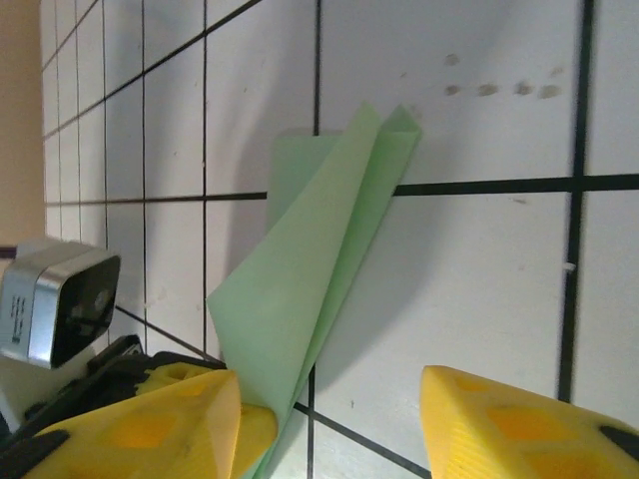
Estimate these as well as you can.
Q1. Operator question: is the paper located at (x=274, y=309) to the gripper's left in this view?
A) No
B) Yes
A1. B

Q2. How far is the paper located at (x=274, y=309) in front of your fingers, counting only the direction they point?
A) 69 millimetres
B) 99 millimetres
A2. A

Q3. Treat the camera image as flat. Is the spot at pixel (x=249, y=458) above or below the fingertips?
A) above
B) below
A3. B

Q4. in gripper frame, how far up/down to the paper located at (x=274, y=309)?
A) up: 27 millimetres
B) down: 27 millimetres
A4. B

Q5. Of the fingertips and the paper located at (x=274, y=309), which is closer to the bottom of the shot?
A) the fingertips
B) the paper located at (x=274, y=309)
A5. A

